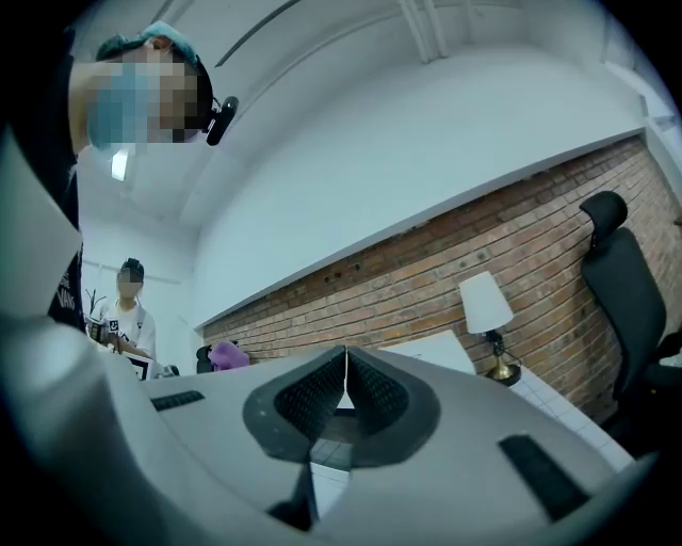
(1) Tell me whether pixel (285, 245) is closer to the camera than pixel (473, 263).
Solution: no
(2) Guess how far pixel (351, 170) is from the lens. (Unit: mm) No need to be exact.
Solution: about 785 mm
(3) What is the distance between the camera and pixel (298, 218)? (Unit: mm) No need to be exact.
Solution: about 904 mm
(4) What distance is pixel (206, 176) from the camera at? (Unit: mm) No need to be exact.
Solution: about 1498 mm
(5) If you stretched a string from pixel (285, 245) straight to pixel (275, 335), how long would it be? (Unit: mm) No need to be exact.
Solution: about 620 mm
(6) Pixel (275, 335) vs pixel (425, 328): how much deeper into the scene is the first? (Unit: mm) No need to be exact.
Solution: about 419 mm
